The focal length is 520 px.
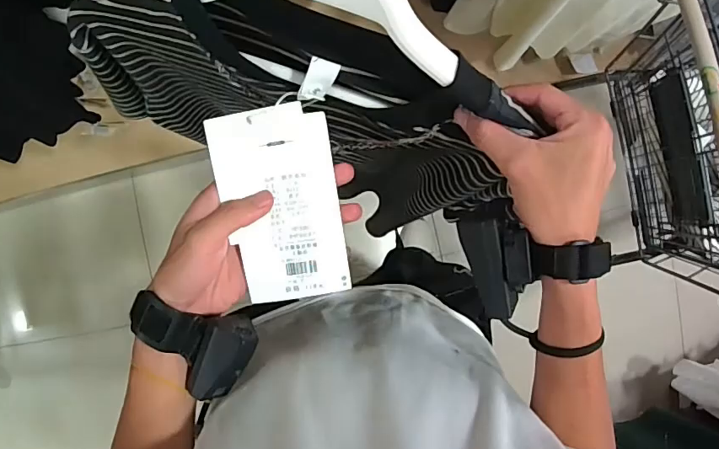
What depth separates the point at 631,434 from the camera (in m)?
1.003

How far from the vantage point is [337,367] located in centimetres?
34.5

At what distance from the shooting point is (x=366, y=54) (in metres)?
0.324

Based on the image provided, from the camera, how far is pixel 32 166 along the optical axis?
1141 millimetres

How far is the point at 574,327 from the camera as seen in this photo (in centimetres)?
31.3

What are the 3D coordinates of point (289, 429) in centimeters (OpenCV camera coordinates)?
(-4.1, 12.3, 29.2)

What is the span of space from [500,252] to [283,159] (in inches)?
6.24

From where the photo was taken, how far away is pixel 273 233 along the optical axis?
36.2 cm

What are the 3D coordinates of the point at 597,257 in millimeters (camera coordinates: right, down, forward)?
(149, 22, 301)

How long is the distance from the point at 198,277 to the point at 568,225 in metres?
0.242

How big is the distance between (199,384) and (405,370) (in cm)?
14.8

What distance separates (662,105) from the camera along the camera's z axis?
827 millimetres

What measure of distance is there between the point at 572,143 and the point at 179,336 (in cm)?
29.2

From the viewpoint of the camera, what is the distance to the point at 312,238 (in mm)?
365

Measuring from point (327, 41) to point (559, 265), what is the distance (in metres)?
0.205

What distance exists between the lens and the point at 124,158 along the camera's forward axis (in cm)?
120.9

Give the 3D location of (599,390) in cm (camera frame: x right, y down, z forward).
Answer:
(17.0, 12.0, 32.8)
